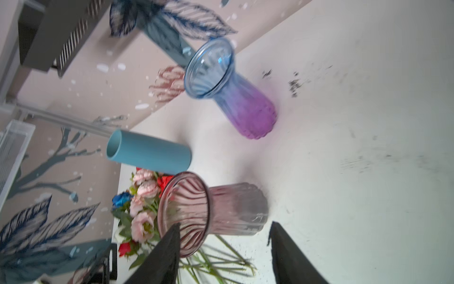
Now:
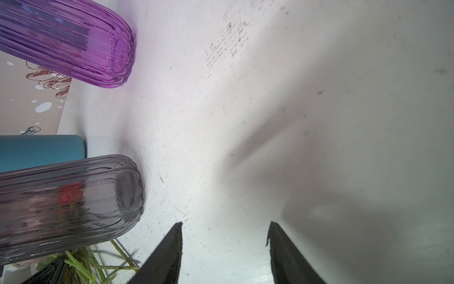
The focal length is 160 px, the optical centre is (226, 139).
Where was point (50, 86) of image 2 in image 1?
[157, 95]
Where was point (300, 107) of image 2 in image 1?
[396, 213]
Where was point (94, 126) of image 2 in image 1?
[207, 147]
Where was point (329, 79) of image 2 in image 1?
[412, 208]
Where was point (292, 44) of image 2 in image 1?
[396, 186]
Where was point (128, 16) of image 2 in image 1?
[270, 100]
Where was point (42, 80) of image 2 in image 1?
[156, 90]
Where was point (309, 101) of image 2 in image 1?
[401, 212]
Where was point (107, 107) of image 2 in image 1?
[229, 142]
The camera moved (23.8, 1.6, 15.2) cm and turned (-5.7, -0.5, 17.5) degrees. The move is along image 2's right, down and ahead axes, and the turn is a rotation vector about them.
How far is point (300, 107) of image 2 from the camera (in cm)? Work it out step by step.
In image 1: (396, 213)
Lens distortion: small, but non-square pixels can throw off triangulation
Depth by eye ~ 10.0 cm
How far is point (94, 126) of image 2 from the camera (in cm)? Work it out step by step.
In image 1: (207, 147)
Lens distortion: small
With the camera's turn undone = (207, 147) rotated by (5.7, 0.5, -17.5) degrees = (209, 136)
Parallax in x = 209 - 94 = 115 px
Pixels from centre = 209 - 226 = -17 px
Depth = (focal length * move right - pixels from centre * move ahead) / parallax = (160 * 23.8 - (-17) * 15.2) / 115 = (3808 - (-258.4)) / 115 = 4066.4 / 115 = 35.4 cm
